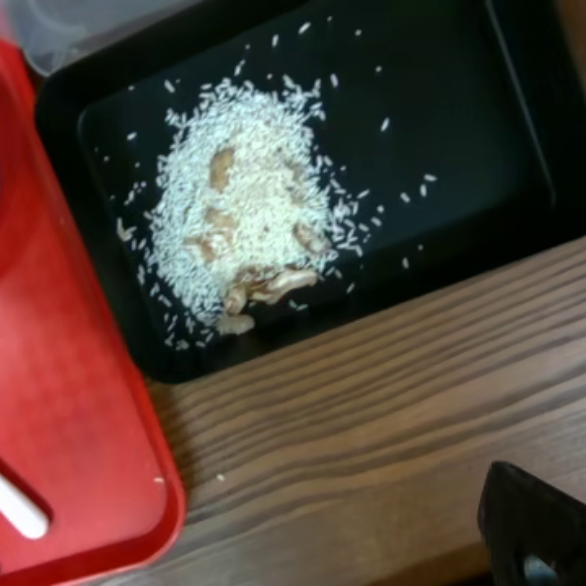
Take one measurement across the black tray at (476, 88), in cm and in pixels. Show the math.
Physical span ≈ 27.5 cm
Opposite edges: (81, 234), (567, 53)
Span in pixels = sqrt((567 - 81)^2 + (234 - 53)^2) = 519 px
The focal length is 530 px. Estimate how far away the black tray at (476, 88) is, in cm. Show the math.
Distance from the camera = focal length * physical span / span in pixels = 530 * 27.5 / 519 = 28.1 cm
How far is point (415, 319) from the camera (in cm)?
32.0
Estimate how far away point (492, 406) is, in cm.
32.1
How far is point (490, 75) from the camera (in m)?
0.295
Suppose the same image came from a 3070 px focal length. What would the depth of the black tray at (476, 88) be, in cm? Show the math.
Distance from the camera = focal length * physical span / span in pixels = 3070 * 27.5 / 519 = 162.7 cm
